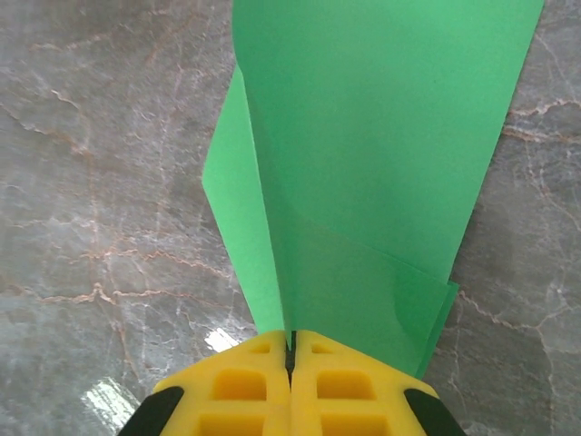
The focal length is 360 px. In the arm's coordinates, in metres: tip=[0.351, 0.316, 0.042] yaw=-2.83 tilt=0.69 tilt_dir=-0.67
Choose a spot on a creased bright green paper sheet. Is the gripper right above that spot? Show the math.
Creased bright green paper sheet: pixel (359, 124)
Going straight down, the gripper lands at: (323, 332)
Offset right in the picture ~ 0.014 m
Offset up in the picture ~ 0.065 m
Picture right, in the arm's axes = (cos(yaw), sin(yaw)) = (cos(-2.83), sin(-2.83)) = (-0.952, -0.307)
Picture up, in the arm's axes = (-sin(yaw), cos(yaw)) = (0.307, -0.952)
Move = offset right * picture right + offset up * picture up = 0.014 * (-0.952, -0.307) + 0.065 * (0.307, -0.952) = (0.007, -0.066) m
Target = tip + move = (0.351, 0.316) + (0.007, -0.066) = (0.358, 0.250) m
Length of the move = sqrt(0.007**2 + (-0.066)**2) = 0.066 m
Lined up (within 0.02 m)? 0.066 >= 0.02, so no
